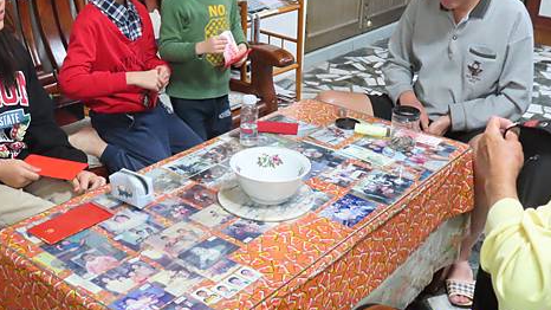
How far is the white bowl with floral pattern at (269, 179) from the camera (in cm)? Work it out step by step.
Edge pixels: (229, 167), (310, 167)
True size ≈ 19.9 cm
Size in the image = 310 - 229 = 81 px
Focal length ≈ 650 px
Distance = focal length · true size / size in the image = 650 · 19.9 / 81 = 159.7 cm
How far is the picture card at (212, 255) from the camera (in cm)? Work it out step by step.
Edge pixels: (185, 266), (227, 240)
True size ≈ 10.0 cm
Size in the image = √((227 - 185)² + (266 - 240)²) = 49 px
Distance = focal length · true size / size in the image = 650 · 10.0 / 49 = 132.7 cm
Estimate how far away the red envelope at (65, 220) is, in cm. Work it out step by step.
Edge pixels: (37, 238), (104, 207)
True size ≈ 16.1 cm
Size in the image = √((104 - 37)² + (238 - 207)²) = 74 px
Distance = focal length · true size / size in the image = 650 · 16.1 / 74 = 141.4 cm
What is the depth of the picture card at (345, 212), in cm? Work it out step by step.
Edge pixels: (320, 214), (378, 205)
True size ≈ 13.7 cm
Size in the image = √((378 - 320)² + (214 - 205)²) = 59 px
Distance = focal length · true size / size in the image = 650 · 13.7 / 59 = 150.9 cm
